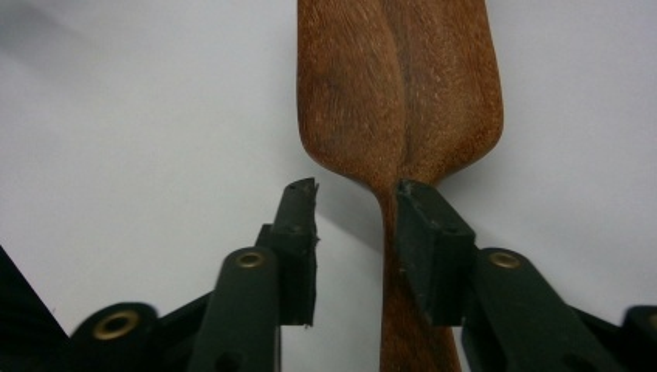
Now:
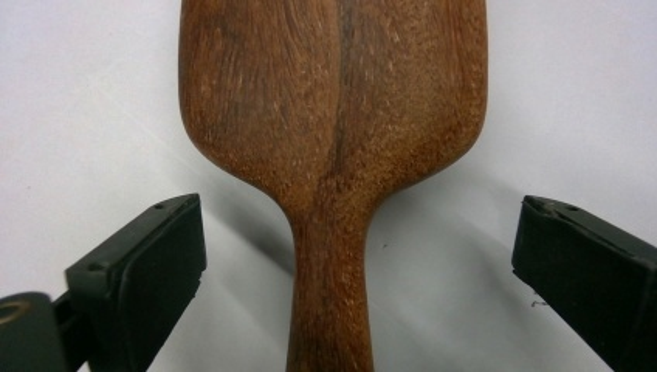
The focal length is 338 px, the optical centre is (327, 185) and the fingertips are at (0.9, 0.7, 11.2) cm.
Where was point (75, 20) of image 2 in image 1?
[209, 90]
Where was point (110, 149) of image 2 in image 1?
[239, 171]
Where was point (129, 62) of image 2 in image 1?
[247, 114]
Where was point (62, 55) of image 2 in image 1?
[202, 112]
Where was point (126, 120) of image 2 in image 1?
[248, 151]
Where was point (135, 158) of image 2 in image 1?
[256, 176]
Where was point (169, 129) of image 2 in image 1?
[277, 156]
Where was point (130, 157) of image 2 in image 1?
[253, 175]
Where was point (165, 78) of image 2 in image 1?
[272, 122]
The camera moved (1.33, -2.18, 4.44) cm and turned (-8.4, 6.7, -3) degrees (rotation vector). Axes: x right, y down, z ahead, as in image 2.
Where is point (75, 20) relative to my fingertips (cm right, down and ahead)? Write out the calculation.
Same point in image 1: (209, 90)
Lens distortion: small
Corrected for the turn = (209, 90) rotated by (8.4, -6.7, 3) degrees = (161, 19)
Shift in x = 161 - 75 = 86 px
Pixels from centre = 161 - 327 = -166 px
Depth = (focal length × move right - pixels from centre × move ahead) / shift = (338 × 1.33 - (-166) × 4.44) / 86 = (449.54 - (-737.04)) / 86 = 1186.58 / 86 = 13.8 cm
Right of the camera = (x - centre x) × depth / focal length = (75 - 327) × 13.8 / 338 = -10.3 cm
Down from the camera = (y - centre y) × depth / focal length = (20 - 185) × 13.8 / 338 = -6.7 cm
From the fingertips = (right, down, depth) - fingertips = (-10.3, -6.7, 13.8) - (0.9, 0.7, 11.2) = (-11.2, -7.4, 2.6) cm
Between the fingers? no
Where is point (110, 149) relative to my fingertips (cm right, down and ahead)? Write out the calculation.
Same point in image 1: (239, 171)
Lens distortion: small
Corrected for the turn = (239, 171) rotated by (8.4, -6.7, 3) degrees = (195, 113)
Shift in x = 195 - 110 = 85 px
Pixels from centre = 195 - 327 = -132 px
Depth = (focal length × move right - pixels from centre × move ahead) / shift = (338 × 1.33 - (-132) × 4.44) / 85 = (449.54 - (-586.08)) / 85 = 1035.62 / 85 = 12.2 cm
Right of the camera = (x - centre x) × depth / focal length = (110 - 327) × 12.2 / 338 = -7.8 cm
Down from the camera = (y - centre y) × depth / focal length = (149 - 185) × 12.2 / 338 = -1.3 cm
From the fingertips = (right, down, depth) - fingertips = (-7.8, -1.3, 12.2) - (0.9, 0.7, 11.2) = (-8.7, -2.0, 1.0) cm
Between the fingers? no
